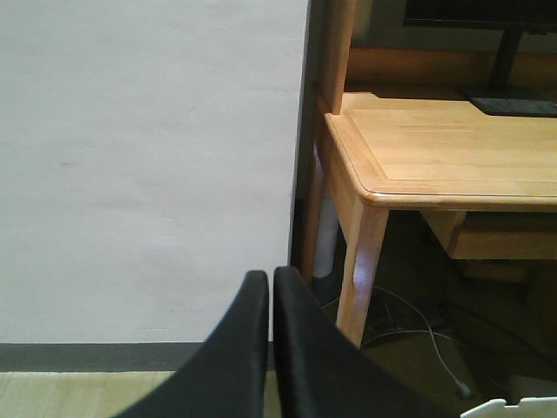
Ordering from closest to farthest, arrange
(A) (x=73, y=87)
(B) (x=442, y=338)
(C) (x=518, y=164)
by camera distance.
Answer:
(C) (x=518, y=164), (A) (x=73, y=87), (B) (x=442, y=338)

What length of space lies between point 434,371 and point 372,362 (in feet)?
4.276

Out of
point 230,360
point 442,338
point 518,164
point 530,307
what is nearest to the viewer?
point 230,360

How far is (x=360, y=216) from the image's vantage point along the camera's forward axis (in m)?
0.607

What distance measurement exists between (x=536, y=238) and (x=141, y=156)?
2.219 feet

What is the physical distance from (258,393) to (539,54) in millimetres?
1178

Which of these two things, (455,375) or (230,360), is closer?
(230,360)

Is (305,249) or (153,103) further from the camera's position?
(305,249)

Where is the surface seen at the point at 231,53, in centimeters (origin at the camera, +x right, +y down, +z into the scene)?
(-6.5, -23.9, 74.9)

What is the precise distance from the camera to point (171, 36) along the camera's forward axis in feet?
2.396

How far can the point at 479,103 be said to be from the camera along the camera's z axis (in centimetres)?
89.1

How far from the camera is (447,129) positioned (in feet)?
2.542

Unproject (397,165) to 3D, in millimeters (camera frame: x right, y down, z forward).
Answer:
(190, -38, 640)

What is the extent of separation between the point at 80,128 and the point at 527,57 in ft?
3.229

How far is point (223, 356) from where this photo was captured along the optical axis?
0.248ft

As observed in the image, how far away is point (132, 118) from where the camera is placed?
79.8 centimetres

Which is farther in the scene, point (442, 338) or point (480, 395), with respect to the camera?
point (442, 338)

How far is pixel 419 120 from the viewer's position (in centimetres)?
80.7

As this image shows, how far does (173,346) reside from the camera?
1084 millimetres

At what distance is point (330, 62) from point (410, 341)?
884 mm

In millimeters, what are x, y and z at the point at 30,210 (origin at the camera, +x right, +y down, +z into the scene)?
(-481, 38, 880)

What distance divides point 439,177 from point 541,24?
0.449m

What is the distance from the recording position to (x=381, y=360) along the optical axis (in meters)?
1.231
